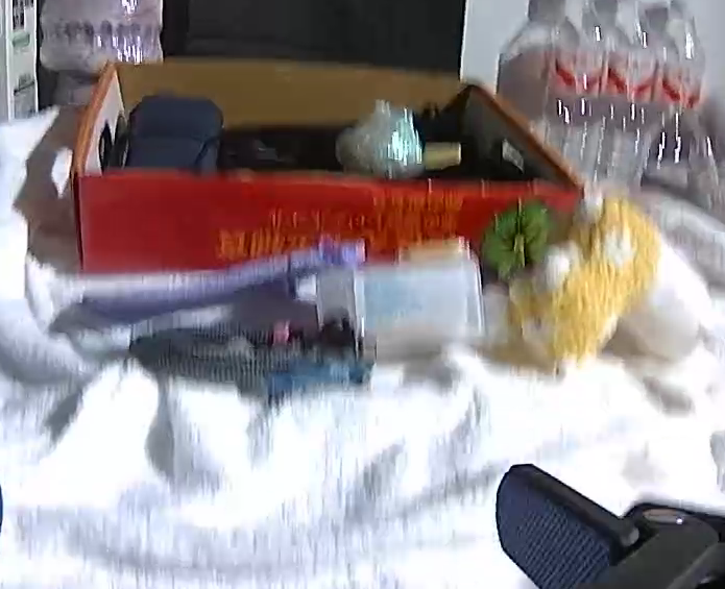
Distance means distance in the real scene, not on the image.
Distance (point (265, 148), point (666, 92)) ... 46.9 centimeters
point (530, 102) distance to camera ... 82.7 centimeters
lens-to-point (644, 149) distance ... 83.6 centimeters
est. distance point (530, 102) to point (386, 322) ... 52.7 centimeters
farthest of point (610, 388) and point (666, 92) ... Point (666, 92)
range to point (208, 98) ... 63.4 centimeters
